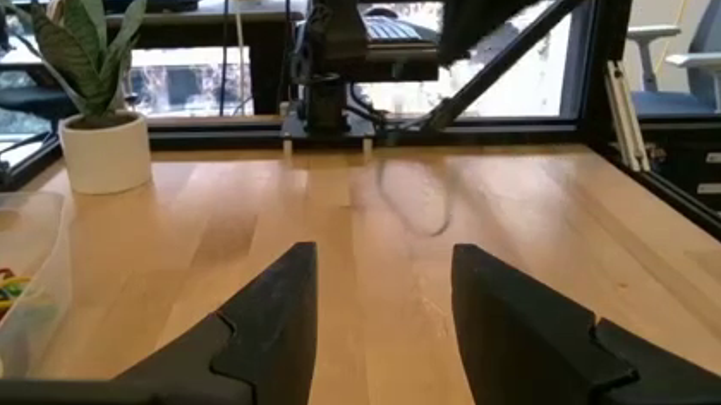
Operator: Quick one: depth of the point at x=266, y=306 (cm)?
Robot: I'd say 7.7 centimetres.
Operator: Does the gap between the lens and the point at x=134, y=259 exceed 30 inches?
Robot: No.
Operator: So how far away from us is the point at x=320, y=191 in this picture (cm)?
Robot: That's 61.3 centimetres.
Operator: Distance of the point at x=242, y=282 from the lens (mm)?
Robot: Approximately 443 millimetres.
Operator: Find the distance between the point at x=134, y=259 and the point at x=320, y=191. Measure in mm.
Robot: approx 216 millimetres
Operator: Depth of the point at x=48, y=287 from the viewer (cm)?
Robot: I'd estimate 36.4 centimetres.
